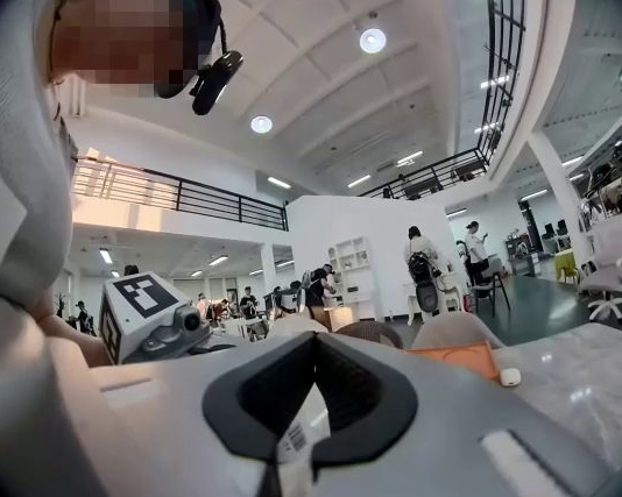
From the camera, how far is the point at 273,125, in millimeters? 4910 millimeters.
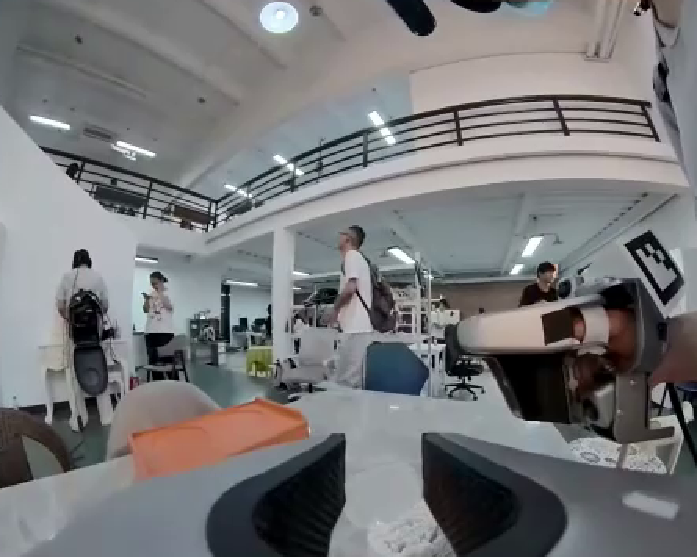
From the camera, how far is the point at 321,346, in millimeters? 2597 millimeters.
